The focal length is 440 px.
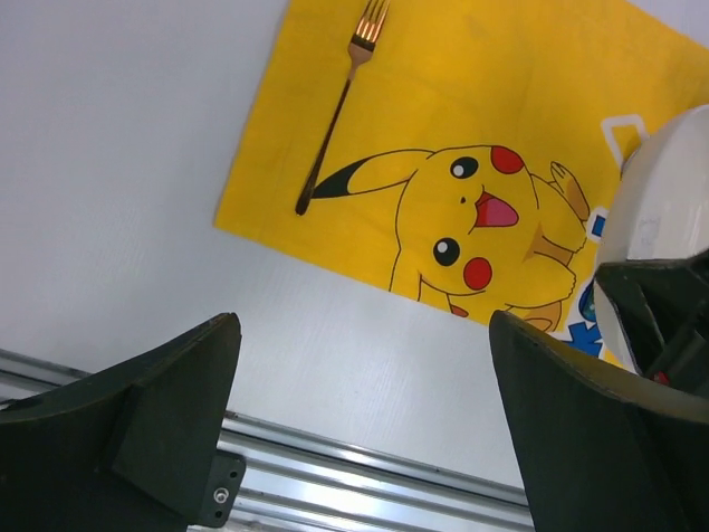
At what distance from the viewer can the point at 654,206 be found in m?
0.282

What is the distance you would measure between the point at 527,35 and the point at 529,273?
0.819ft

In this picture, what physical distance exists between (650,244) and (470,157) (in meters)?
0.199

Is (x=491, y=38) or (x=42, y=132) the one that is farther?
(x=491, y=38)

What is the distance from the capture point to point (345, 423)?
0.444 m

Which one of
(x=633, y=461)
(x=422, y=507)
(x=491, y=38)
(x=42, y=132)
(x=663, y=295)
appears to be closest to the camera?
(x=633, y=461)

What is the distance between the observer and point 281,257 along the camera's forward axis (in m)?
0.413

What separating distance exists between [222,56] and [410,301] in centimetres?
28.8

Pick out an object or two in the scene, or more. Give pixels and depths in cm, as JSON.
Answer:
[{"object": "fork", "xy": [338, 110], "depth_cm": 41.1}]

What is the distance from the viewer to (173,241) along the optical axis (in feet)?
1.282

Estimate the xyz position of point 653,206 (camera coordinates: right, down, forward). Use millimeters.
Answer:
(198, -39, 282)

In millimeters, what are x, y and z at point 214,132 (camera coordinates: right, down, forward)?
(-125, -119, 390)

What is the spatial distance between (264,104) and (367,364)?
0.269 meters

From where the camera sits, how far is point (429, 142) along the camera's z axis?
0.434 m

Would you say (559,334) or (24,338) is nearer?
(24,338)

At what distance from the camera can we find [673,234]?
0.303m

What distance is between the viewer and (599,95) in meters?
0.472

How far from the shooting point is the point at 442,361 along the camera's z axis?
46.2 cm
